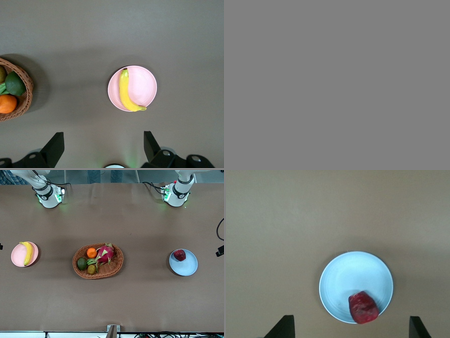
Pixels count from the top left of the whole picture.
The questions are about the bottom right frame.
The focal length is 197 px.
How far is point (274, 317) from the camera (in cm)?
54.0
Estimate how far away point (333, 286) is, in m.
0.539
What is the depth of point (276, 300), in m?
0.535
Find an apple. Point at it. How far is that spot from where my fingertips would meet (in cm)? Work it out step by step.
Where the fingertips would meet: pixel (351, 327), depth ≈ 16.4 cm
Apple: pixel (362, 307), depth ≈ 49.2 cm
Ahead = object depth - fingertip depth = 49.2 - 16.4 = 32.8 cm
Right of the fingertips ≈ 0.7 cm
Down from the fingertips ≈ 7.3 cm
Distance = sqrt(ahead^2 + right^2 + down^2) = sqrt(32.8^2 + 0.7^2 + 7.3^2) = 33.6 cm
